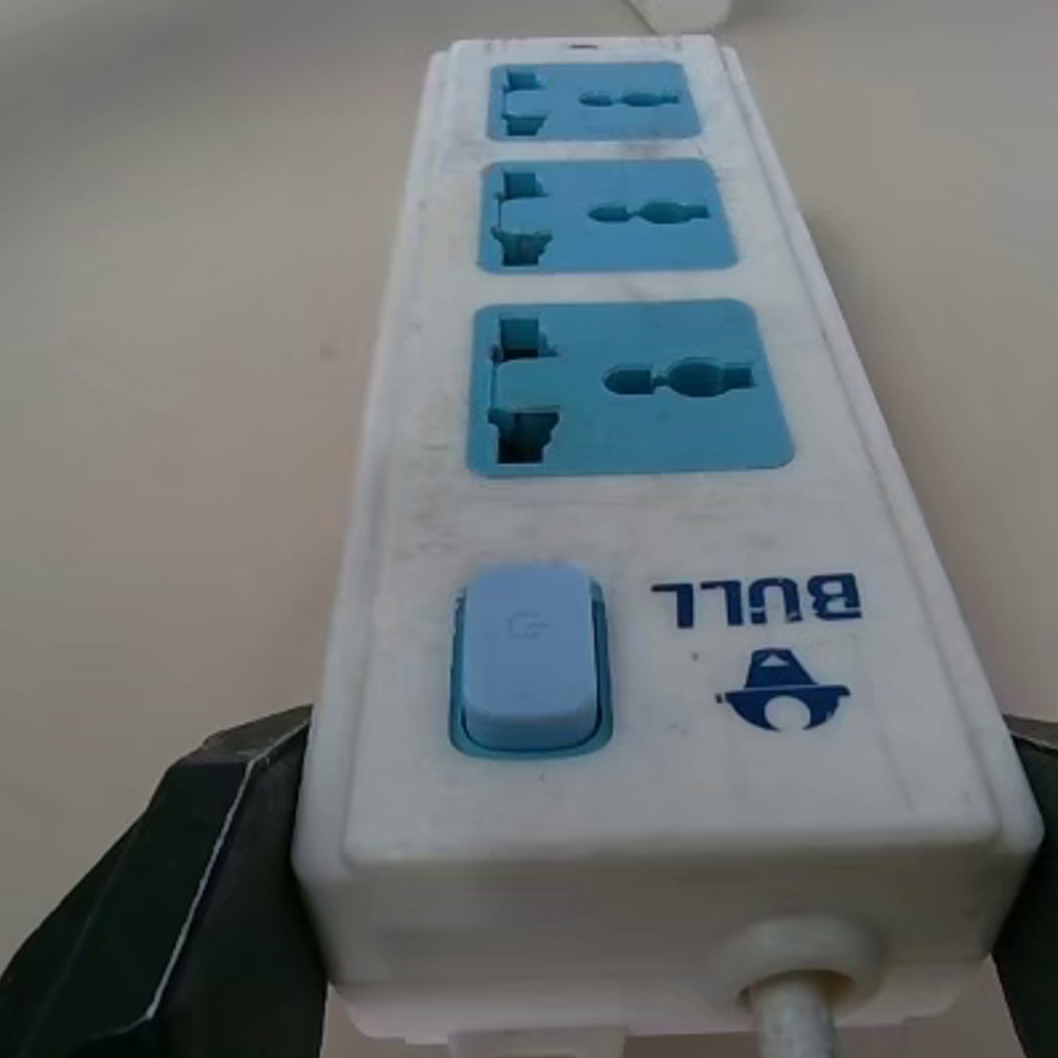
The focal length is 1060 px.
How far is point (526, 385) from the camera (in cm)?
11.1
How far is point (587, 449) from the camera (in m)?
0.104
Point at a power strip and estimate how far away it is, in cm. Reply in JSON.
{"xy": [662, 747], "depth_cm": 7.9}
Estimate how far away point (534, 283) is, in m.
0.125
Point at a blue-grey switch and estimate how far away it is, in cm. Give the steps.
Pixel: (531, 646)
Opposite edges: (459, 658), (598, 658)
Size in the image = 598 - 459 = 139 px
Real size: about 1.1 cm
Distance from the camera = focal length * real size / size in the image = 1060 * 1.1 / 139 = 8.4 cm
